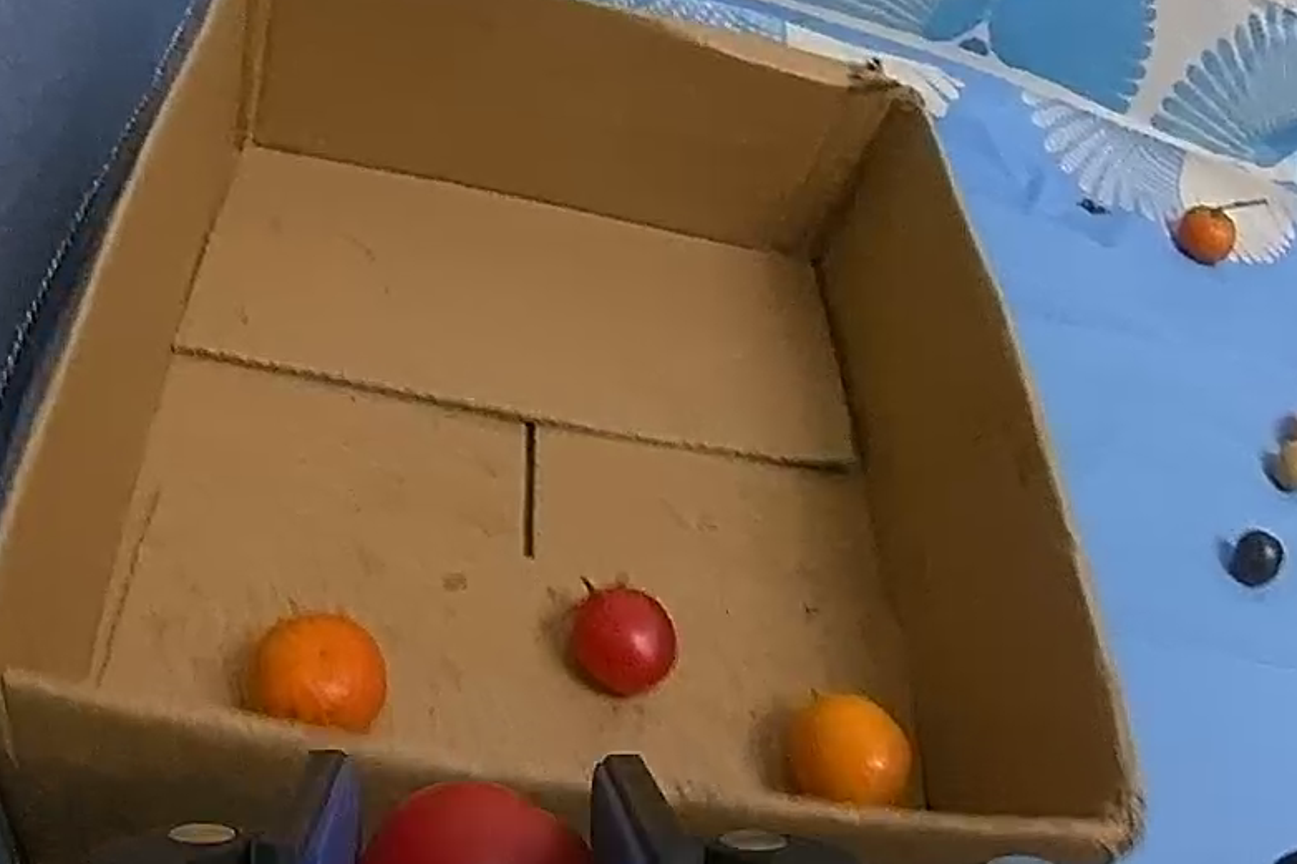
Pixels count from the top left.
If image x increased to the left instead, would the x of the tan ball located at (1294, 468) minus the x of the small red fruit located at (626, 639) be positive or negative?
negative
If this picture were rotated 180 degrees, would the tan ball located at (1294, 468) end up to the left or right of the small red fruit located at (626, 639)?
left
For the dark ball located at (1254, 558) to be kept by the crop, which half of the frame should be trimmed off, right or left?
left
